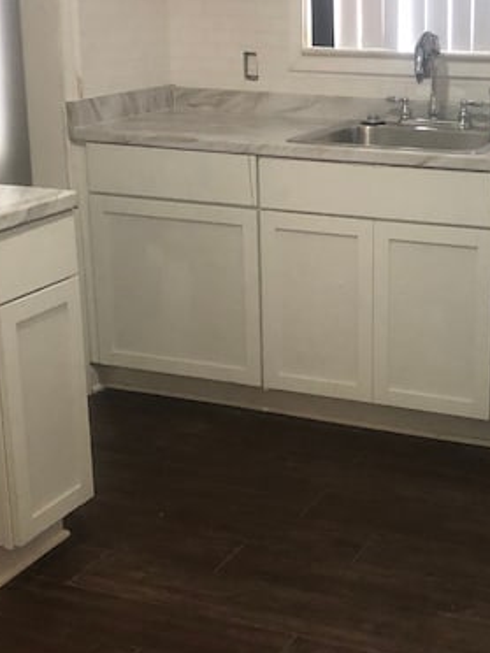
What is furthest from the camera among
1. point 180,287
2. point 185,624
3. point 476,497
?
point 180,287

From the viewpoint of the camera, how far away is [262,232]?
382cm

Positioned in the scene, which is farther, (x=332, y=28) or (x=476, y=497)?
(x=332, y=28)

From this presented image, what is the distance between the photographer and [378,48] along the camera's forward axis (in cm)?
416

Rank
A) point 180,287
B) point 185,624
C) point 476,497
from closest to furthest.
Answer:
1. point 185,624
2. point 476,497
3. point 180,287

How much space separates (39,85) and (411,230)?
1383 mm

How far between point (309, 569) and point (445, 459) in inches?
32.1

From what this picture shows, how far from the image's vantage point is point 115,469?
11.9 ft

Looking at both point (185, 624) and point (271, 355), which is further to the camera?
point (271, 355)

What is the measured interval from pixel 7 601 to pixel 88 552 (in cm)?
28

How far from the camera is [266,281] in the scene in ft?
12.7

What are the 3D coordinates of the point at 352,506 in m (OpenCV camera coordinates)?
(0.30, 0.50, 3.33)

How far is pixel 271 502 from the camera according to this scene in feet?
11.1

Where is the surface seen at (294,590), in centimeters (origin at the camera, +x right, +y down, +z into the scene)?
(12, 64, 289)

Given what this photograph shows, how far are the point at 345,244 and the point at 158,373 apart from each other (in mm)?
892

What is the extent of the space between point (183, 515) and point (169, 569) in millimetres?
307

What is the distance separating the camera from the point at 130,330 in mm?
4159

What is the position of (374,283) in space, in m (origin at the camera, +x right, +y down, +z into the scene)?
(0.40, -0.13, 3.68)

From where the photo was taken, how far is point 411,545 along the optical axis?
3.10 metres

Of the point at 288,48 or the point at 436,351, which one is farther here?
the point at 288,48

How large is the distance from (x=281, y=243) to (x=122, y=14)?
107 centimetres

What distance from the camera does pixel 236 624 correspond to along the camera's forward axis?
9.06 ft

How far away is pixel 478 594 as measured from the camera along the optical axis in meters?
2.84
